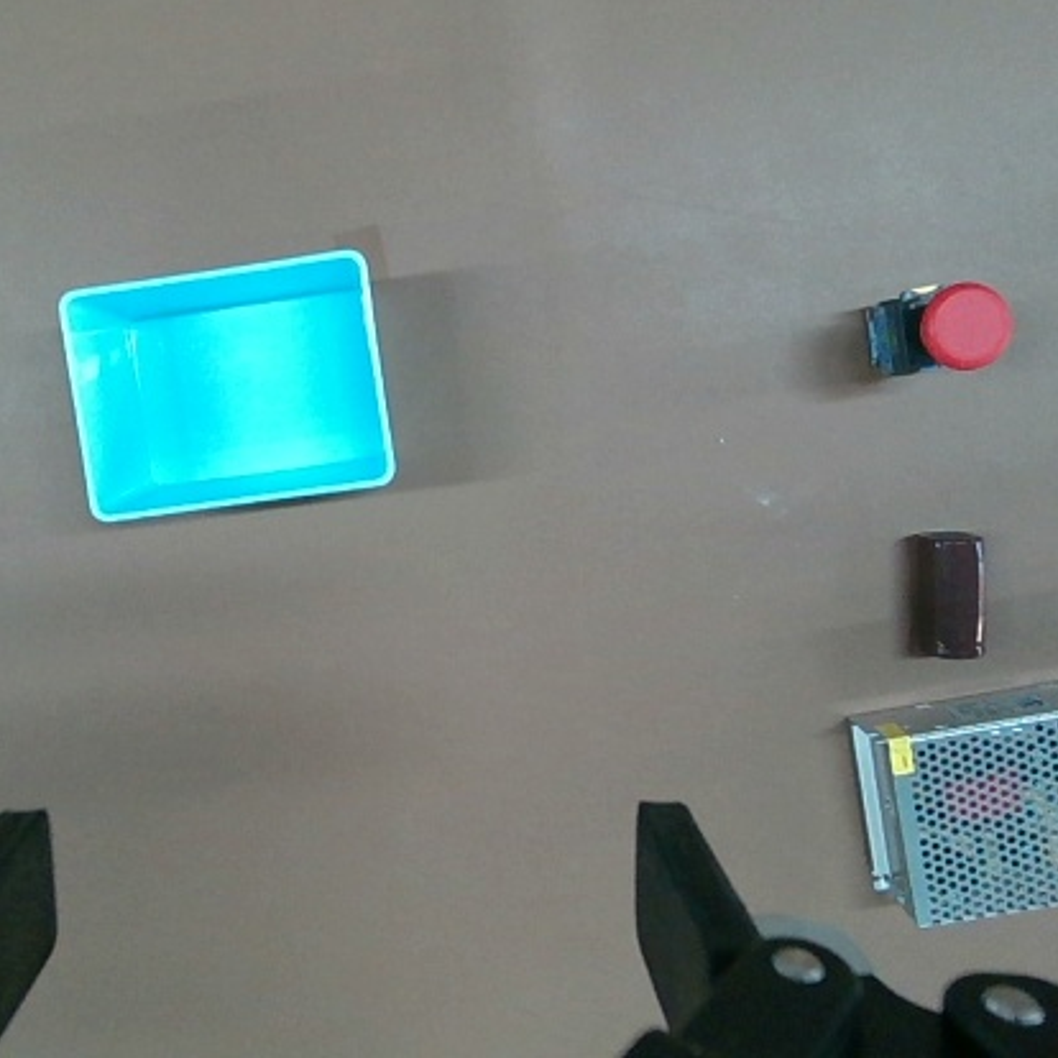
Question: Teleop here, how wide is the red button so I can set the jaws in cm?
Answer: Around 3.9 cm

